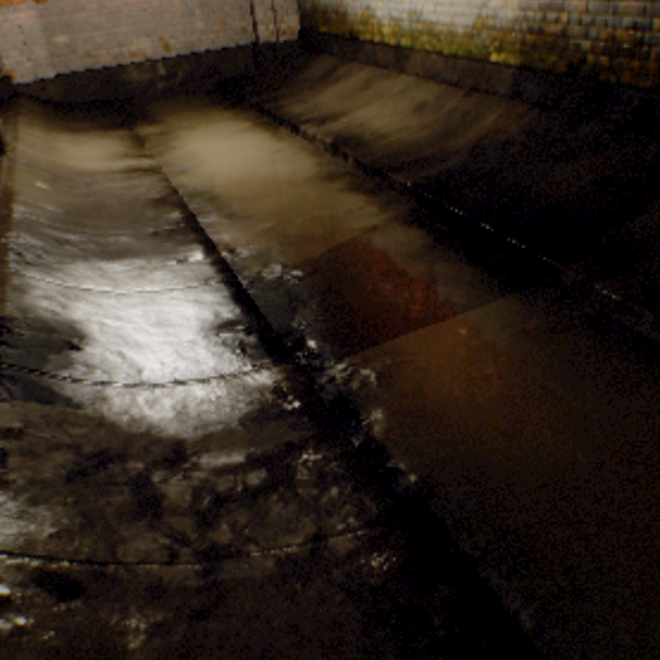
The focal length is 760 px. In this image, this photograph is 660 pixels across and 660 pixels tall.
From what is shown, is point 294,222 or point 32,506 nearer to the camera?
point 32,506

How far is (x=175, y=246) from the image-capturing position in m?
5.35

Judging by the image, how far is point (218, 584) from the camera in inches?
89.7

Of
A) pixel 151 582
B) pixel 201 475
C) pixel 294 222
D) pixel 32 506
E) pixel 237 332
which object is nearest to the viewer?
pixel 151 582

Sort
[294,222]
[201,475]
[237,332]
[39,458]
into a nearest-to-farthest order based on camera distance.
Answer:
1. [39,458]
2. [201,475]
3. [237,332]
4. [294,222]

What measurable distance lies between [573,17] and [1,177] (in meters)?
4.76

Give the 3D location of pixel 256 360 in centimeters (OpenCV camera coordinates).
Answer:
(-36, 16, 369)

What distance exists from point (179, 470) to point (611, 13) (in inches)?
186

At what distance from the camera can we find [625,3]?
18.0 ft

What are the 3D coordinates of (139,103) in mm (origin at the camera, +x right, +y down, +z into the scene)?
(-3029, -3543, 12256)

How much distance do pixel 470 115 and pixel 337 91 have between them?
9.88 ft

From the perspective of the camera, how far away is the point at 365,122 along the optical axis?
26.8ft

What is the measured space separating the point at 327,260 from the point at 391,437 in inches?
85.1

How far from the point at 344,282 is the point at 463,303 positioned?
83cm

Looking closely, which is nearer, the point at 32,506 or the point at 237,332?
the point at 32,506

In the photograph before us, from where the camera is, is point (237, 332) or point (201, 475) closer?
point (201, 475)

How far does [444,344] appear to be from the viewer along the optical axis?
3917 mm

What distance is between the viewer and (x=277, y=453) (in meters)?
2.96

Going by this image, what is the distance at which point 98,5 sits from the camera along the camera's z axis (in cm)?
1170

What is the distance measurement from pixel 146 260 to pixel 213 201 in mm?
1837

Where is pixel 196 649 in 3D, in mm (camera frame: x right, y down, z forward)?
(-364, 872, 2023)

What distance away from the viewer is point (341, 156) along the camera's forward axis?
7466 mm

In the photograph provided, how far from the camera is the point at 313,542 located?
2.48 meters
